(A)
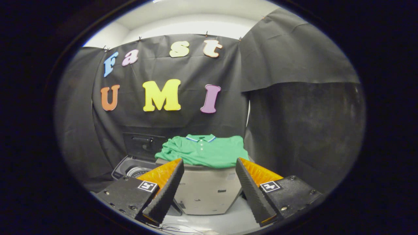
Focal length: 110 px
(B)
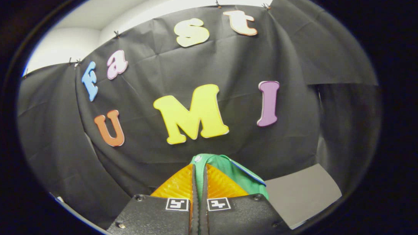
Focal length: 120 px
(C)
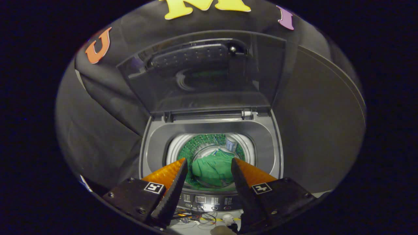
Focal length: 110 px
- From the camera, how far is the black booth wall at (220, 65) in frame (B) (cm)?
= 58.8
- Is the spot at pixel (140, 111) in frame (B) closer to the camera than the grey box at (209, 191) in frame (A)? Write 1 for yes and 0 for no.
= 0
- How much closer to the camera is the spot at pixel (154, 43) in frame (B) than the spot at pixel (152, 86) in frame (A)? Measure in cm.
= 24.2
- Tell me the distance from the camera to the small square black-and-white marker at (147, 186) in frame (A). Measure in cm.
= 5.8
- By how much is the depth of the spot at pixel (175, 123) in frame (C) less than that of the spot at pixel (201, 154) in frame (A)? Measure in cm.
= 10.2
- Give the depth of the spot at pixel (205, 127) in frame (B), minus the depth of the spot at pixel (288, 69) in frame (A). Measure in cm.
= 29.2
